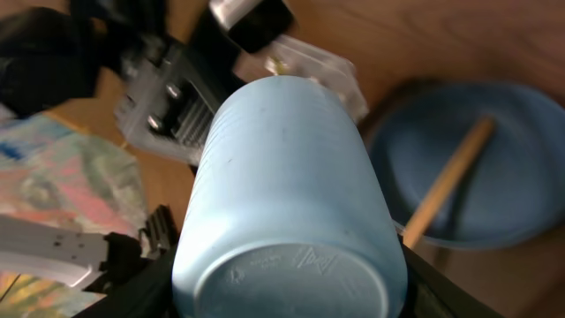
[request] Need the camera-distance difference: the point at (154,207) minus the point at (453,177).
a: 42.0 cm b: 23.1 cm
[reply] a
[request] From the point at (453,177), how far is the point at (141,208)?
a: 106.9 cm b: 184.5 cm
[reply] a
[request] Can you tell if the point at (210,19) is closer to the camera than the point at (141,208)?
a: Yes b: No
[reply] a
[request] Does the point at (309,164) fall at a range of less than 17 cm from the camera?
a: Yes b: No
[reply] a
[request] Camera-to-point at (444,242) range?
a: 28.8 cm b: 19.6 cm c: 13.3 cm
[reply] a
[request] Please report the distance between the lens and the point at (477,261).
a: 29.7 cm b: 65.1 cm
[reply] a
